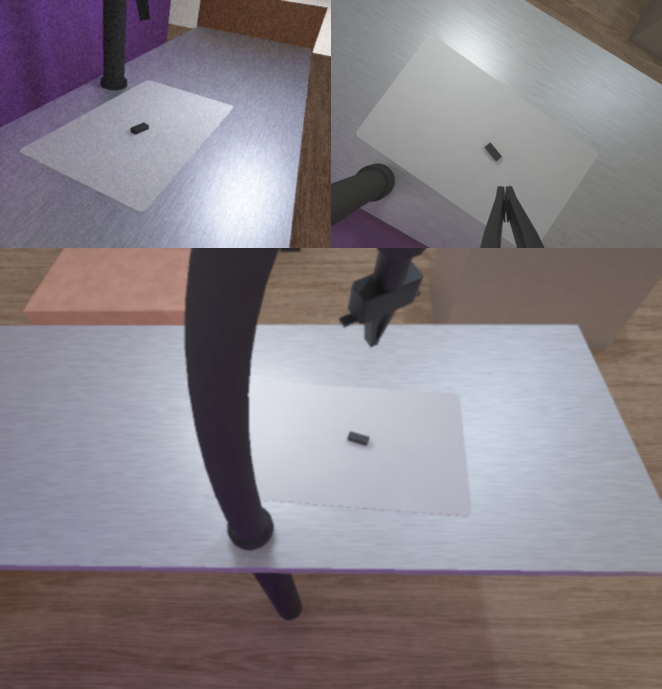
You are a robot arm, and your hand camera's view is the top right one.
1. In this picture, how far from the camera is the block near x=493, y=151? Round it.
0.43 m from the camera.
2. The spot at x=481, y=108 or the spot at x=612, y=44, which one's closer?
The spot at x=481, y=108 is nearer.
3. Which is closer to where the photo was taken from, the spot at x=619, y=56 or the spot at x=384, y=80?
Closer: the spot at x=384, y=80
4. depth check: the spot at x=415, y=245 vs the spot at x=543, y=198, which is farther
The more distant is the spot at x=415, y=245.
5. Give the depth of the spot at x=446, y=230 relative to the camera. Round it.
Estimated at 0.44 m.
